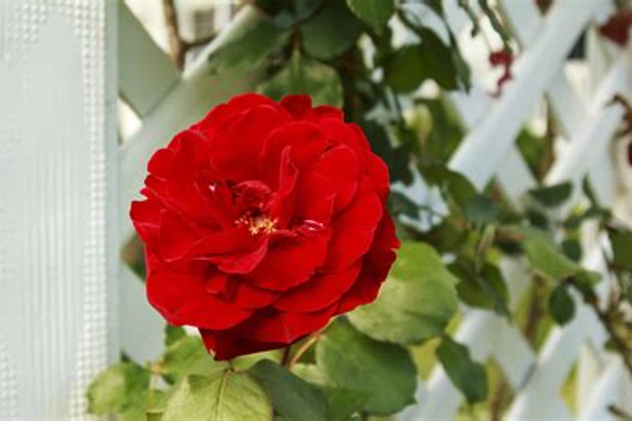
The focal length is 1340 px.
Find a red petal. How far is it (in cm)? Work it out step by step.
Location: (189, 299)
Endpoints: (148, 277), (236, 323)
Size in the image = √((236 - 148)² + (323 - 277)²) = 99 px
Physical size ≈ 3.1 cm
Distance = focal length × physical size / size in the image = 1340 × 3.1 / 99 = 42.0 cm
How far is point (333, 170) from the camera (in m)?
0.42
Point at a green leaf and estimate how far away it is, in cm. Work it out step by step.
Location: (411, 299)
Endpoints: (377, 339), (441, 260)
Size in the image = √((441 - 377)² + (339 - 260)²) = 102 px
Physical size ≈ 3.9 cm
Distance = focal length × physical size / size in the image = 1340 × 3.9 / 102 = 51.2 cm
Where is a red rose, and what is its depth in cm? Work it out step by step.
Location: (265, 223)
Endpoints: (160, 312), (363, 138)
Size in the image = √((363 - 160)² + (312 - 138)²) = 267 px
Physical size ≈ 8.4 cm
Distance = focal length × physical size / size in the image = 1340 × 8.4 / 267 = 42.2 cm
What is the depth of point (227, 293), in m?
0.41
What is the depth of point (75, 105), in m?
0.52
